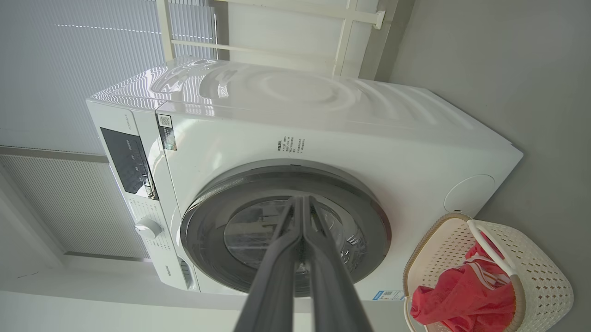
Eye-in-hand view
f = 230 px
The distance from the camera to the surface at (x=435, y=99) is 69.4 centimeters.
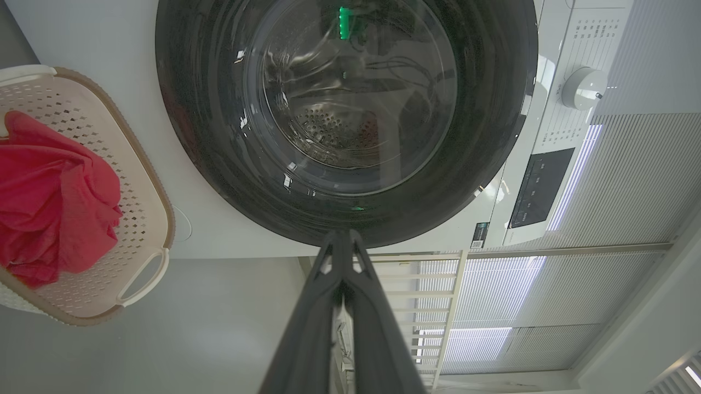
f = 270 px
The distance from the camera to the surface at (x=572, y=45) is 34.5 centimeters.
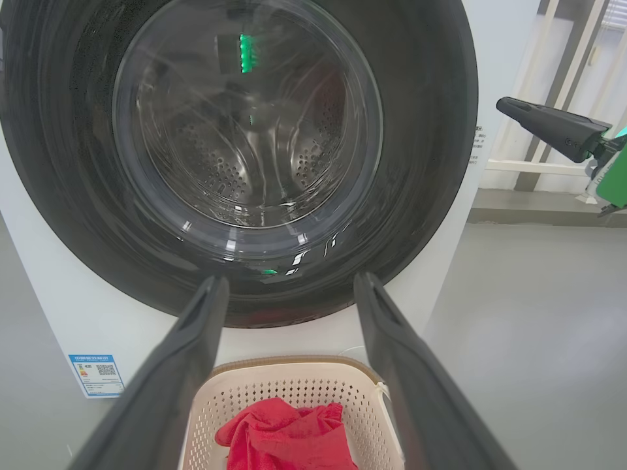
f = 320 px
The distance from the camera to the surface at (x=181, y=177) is 41.7 centimeters.
